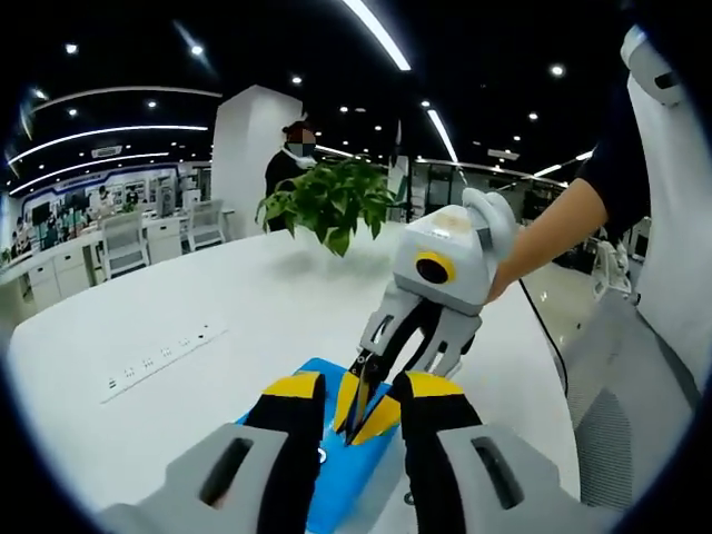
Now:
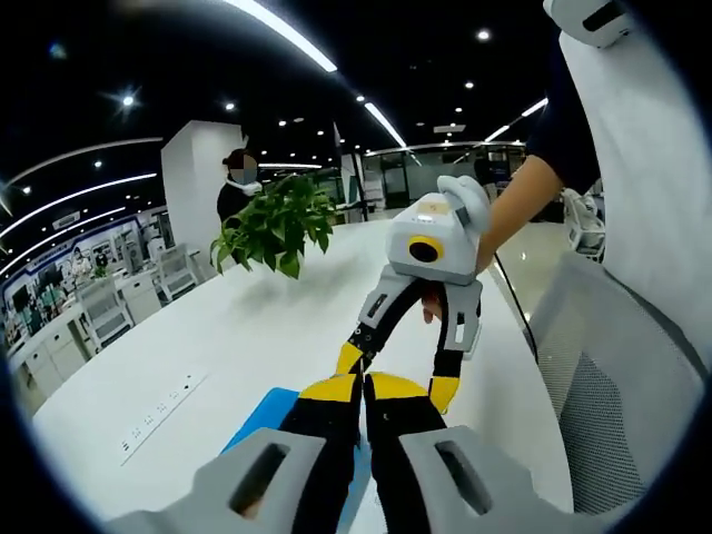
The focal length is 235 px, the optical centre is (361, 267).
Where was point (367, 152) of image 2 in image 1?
[418, 159]
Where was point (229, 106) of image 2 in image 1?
[296, 79]
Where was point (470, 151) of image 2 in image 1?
[517, 182]
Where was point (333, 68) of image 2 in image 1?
[406, 67]
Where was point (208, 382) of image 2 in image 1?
[227, 336]
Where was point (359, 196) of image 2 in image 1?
[406, 197]
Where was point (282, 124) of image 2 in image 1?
[343, 110]
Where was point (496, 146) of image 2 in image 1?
[544, 183]
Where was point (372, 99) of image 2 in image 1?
[436, 107]
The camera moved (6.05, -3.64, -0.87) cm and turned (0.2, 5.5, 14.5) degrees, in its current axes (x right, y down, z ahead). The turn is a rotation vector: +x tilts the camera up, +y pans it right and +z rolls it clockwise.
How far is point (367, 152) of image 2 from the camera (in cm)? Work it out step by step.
Same point in image 1: (418, 159)
Lens distortion: too large to triangulate
Estimated depth ≈ 540.8 cm
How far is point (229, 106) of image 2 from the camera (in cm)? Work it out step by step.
Same point in image 1: (296, 79)
Lens distortion: too large to triangulate
Estimated depth ≈ 246.3 cm
